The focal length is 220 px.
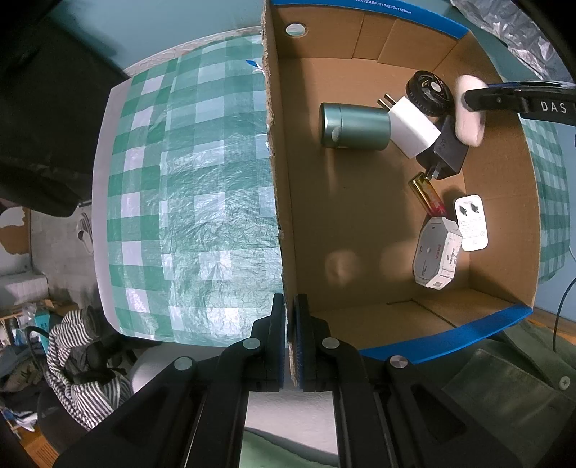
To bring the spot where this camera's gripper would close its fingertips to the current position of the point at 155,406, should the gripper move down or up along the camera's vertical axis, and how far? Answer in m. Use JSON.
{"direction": "down", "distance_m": 0.018}

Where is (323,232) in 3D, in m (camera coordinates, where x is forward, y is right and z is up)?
(0.210, 0.036, 0.009)

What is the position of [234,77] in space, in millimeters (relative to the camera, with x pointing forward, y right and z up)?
(206, -62, 198)

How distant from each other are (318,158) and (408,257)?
13.9cm

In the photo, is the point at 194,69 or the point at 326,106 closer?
the point at 326,106

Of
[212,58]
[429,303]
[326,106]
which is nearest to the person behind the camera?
[326,106]

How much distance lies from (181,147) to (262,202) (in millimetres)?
117

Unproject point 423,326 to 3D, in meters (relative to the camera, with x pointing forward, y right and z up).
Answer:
(0.143, 0.110, -0.068)

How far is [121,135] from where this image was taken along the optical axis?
0.216m

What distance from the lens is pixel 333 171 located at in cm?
20.7

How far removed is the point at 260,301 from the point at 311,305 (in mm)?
51

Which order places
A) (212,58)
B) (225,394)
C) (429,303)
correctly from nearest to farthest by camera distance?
(225,394), (429,303), (212,58)

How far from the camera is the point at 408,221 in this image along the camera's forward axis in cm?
20.6

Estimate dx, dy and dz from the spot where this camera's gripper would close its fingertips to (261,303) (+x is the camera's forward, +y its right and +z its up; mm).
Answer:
(85, -25, -28)

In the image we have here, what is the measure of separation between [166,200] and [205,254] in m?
0.078

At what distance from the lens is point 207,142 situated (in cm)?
21.2

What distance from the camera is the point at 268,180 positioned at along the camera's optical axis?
212mm

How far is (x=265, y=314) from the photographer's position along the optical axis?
0.216 metres

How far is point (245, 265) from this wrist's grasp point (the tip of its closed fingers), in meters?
0.094

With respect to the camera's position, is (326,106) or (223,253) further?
(223,253)

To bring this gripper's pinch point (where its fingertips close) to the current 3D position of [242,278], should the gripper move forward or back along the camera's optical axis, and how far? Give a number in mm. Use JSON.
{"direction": "forward", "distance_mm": 85}

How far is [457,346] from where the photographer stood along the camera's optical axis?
0.327 ft

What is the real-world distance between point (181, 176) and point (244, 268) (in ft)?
0.405

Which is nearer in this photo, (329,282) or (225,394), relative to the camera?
(225,394)

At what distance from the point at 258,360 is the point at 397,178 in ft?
0.699

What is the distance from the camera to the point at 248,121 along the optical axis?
0.209 meters

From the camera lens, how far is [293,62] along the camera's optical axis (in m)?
0.201
